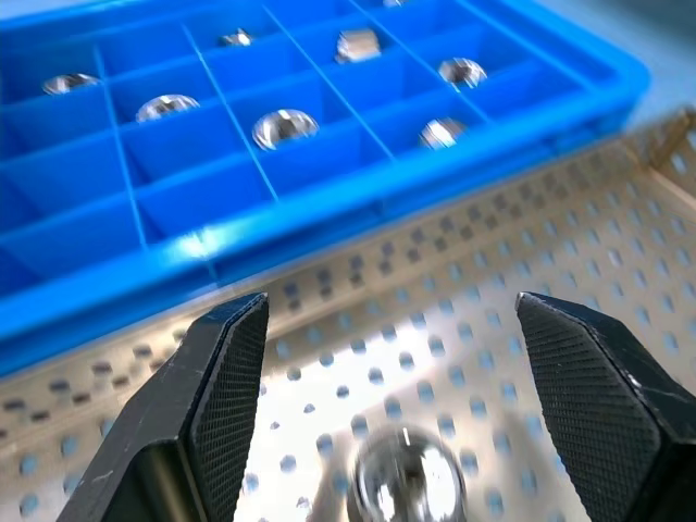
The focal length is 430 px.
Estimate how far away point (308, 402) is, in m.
0.17
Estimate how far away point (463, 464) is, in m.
0.15
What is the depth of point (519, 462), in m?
0.15
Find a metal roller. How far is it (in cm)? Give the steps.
Position in the image: (405, 474)
Opposite edges: (353, 474), (460, 474)
Span in the image = 460 - 353 = 107 px
True span: about 3.3 cm
Distance = focal length * true span / span in the image = 430 * 3.3 / 107 = 13.3 cm
